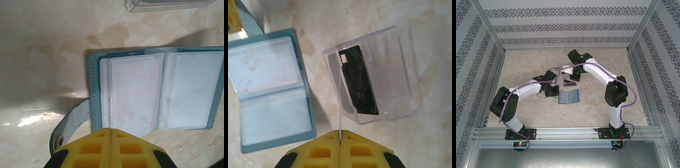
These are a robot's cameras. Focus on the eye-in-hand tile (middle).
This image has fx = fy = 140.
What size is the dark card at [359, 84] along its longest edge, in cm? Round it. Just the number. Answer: 9
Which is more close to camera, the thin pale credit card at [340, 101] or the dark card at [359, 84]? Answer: dark card
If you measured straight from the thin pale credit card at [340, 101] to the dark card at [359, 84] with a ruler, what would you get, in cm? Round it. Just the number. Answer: 5
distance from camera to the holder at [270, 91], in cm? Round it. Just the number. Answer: 20
